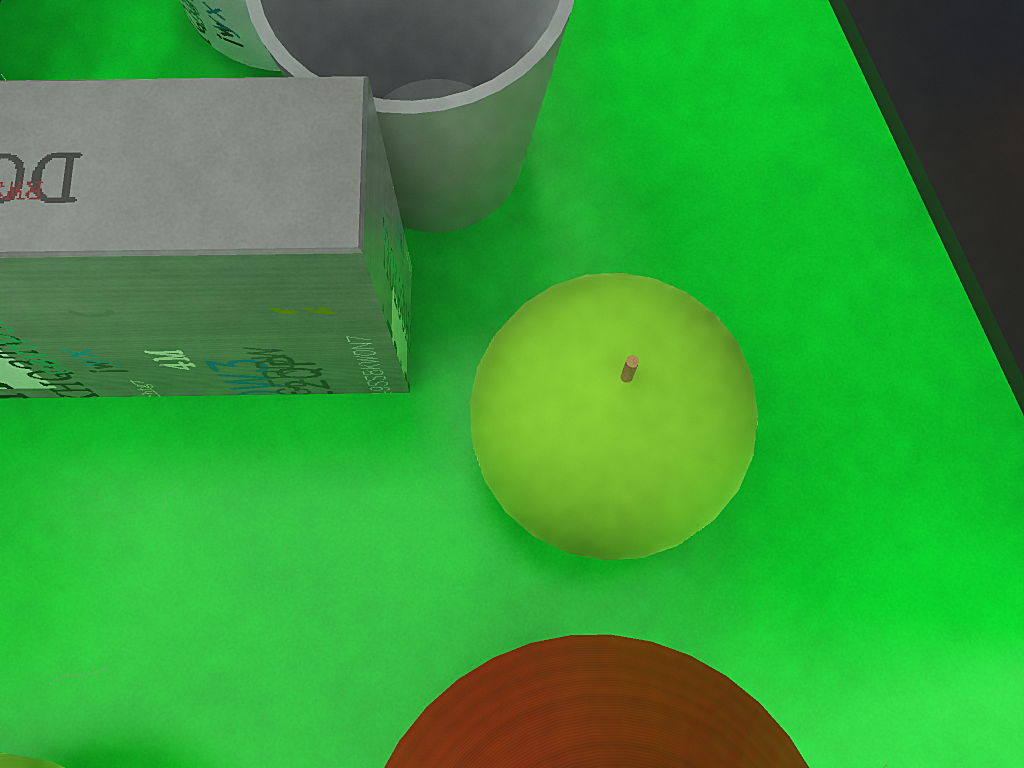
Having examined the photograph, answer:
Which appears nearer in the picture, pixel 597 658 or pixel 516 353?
pixel 597 658

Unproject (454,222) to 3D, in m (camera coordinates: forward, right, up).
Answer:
(0.272, -0.016, 0.044)

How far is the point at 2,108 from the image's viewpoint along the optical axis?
0.186 m

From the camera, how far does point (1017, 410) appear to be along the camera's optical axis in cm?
26.4

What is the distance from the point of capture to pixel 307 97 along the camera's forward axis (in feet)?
0.613

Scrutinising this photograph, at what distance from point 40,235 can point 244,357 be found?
0.063m

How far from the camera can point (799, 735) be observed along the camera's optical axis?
0.240m

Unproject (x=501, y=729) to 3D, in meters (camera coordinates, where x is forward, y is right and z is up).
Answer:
(0.122, -0.001, -0.042)

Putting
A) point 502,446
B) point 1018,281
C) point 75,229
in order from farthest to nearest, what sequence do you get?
1. point 1018,281
2. point 502,446
3. point 75,229

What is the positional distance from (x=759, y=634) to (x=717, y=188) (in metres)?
0.123

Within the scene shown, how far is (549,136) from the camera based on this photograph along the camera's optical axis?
28.7 centimetres

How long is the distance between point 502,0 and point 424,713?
183 mm

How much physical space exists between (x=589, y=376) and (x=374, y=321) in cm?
4.7

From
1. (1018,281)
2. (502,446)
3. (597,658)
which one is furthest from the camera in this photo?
(1018,281)

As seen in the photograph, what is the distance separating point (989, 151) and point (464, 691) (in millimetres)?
227

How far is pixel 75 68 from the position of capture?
293 millimetres

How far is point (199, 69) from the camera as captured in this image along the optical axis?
0.962 feet

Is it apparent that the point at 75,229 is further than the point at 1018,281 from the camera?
No

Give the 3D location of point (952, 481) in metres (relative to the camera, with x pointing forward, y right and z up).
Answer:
(0.258, 0.114, -0.025)

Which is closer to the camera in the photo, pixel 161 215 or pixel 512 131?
pixel 161 215

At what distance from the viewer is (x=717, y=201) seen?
28.1 cm

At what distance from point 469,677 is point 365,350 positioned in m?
0.109

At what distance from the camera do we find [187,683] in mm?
243
